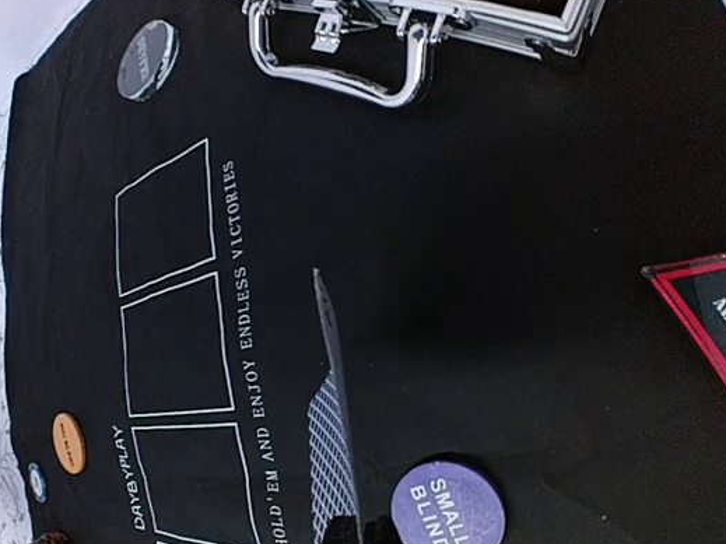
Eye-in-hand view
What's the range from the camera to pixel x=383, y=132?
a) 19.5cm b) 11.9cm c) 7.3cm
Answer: a) 19.5cm
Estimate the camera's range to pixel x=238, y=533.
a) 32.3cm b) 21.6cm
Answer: b) 21.6cm
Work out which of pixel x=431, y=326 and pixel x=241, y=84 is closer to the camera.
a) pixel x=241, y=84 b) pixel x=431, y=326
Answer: b) pixel x=431, y=326
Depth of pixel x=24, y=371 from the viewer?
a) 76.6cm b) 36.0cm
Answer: b) 36.0cm
